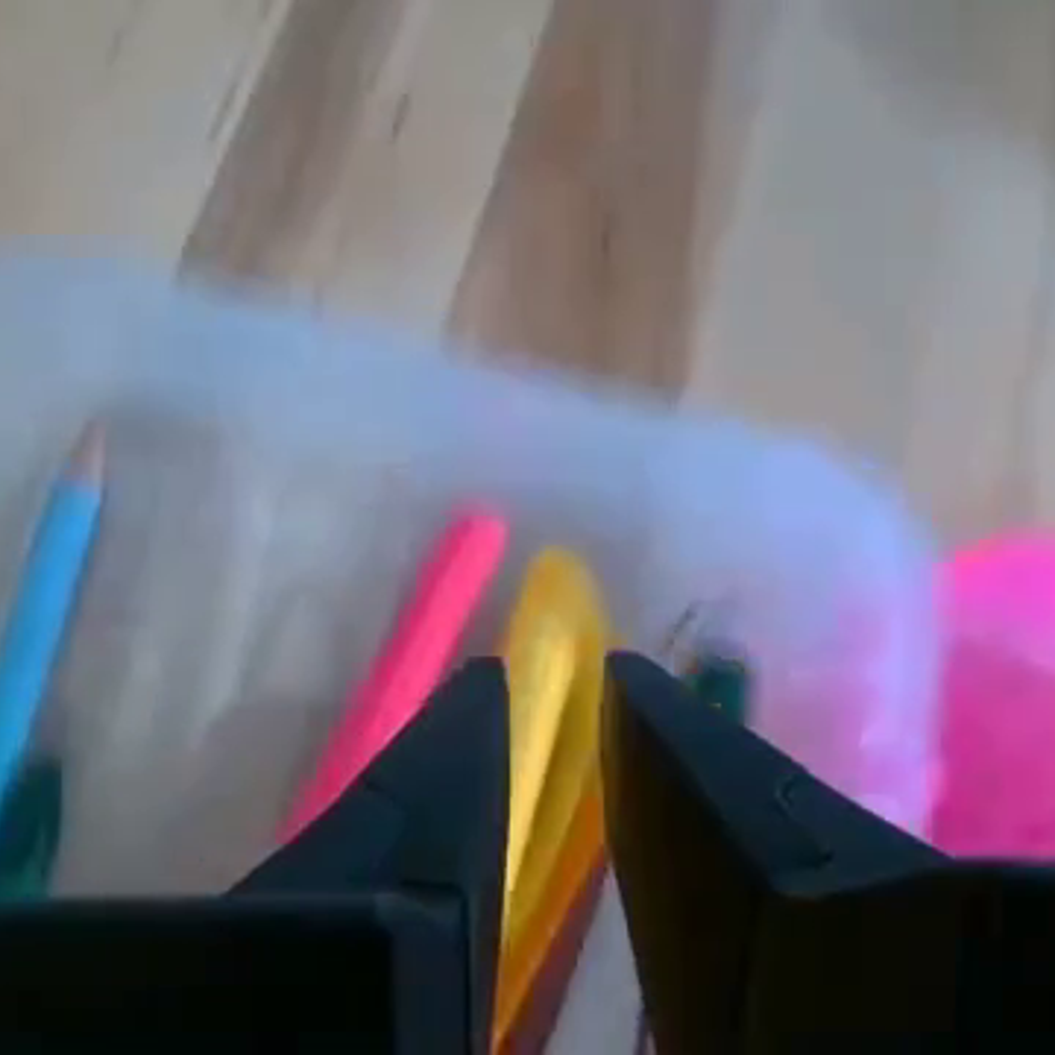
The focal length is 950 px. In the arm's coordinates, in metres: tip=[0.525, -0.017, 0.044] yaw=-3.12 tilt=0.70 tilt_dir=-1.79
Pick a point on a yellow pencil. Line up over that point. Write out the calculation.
Yellow pencil: at (549, 660)
Where the gripper would land: (471, 729)
Gap right in the image ≈ 0.008 m
Gap up in the image ≈ 0.008 m
Image right, in the arm's axes = (cos(yaw), sin(yaw)) = (cos(-3.12), sin(-3.12)) = (-1.000, -0.022)
Image up, in the arm's axes = (-sin(yaw), cos(yaw)) = (0.022, -1.000)
Move = gap right · image right + gap up · image up = 0.008 · (-1.000, -0.022) + 0.008 · (0.022, -1.000) = (-0.008, -0.008) m
Goal = tip + move = (0.525, -0.017) + (-0.008, -0.008) = (0.517, -0.025) m
Length of the move = √((-0.008)² + (-0.008)²) = 0.011 m
Lined up to begin with (within 0.02 m)? 0.011 < 0.02, so yes
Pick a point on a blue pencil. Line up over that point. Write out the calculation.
Blue pencil: at (24, 660)
Where the gripper would land: (471, 729)
Gap right in the image ≈ -0.064 m
Gap up in the image ≈ 0.006 m
Image right, in the arm's axes = (cos(yaw), sin(yaw)) = (cos(-3.12), sin(-3.12)) = (-1.000, -0.022)
Image up, in the arm's axes = (-sin(yaw), cos(yaw)) = (0.022, -1.000)
Move = gap right · image right + gap up · image up = -0.064 · (-1.000, -0.022) + 0.006 · (0.022, -1.000) = (0.064, -0.005) m
Goal = tip + move = (0.525, -0.017) + (0.064, -0.005) = (0.589, -0.022) m
Length of the move = √(0.064² + (-0.005)²) = 0.064 m
Lined up to begin with (within 0.02 m)? 0.064 ≥ 0.02, so no
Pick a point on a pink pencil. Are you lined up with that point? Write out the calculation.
Pink pencil: at (414, 652)
Where the gripper would land: (471, 729)
Gap right in the image ≈ -0.011 m
Gap up in the image ≈ 0.009 m
Image right, in the arm's axes = (cos(yaw), sin(yaw)) = (cos(-3.12), sin(-3.12)) = (-1.000, -0.022)
Image up, in the arm's axes = (-sin(yaw), cos(yaw)) = (0.022, -1.000)
Move = gap right · image right + gap up · image up = -0.011 · (-1.000, -0.022) + 0.009 · (0.022, -1.000) = (0.011, -0.009) m
Goal = tip + move = (0.525, -0.017) + (0.011, -0.009) = (0.536, -0.026) m
Length of the move = √(0.011² + (-0.009)²) = 0.014 m
Lined up (within 0.02 m)? 0.014 < 0.02, so yes
